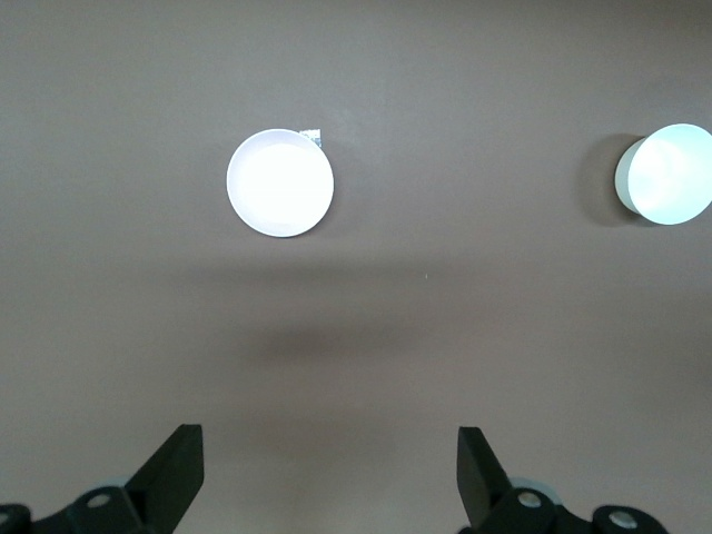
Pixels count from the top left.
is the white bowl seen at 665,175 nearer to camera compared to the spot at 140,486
No
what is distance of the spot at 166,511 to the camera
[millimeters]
Looks like 122 millimeters.
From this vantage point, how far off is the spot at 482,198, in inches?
It's about 21.6 inches away.
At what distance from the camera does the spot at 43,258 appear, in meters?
Somewhere near 0.523 meters.
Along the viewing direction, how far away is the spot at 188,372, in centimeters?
Somewhere near 56.4 centimeters.
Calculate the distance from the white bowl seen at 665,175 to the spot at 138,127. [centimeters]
~66.0 centimeters
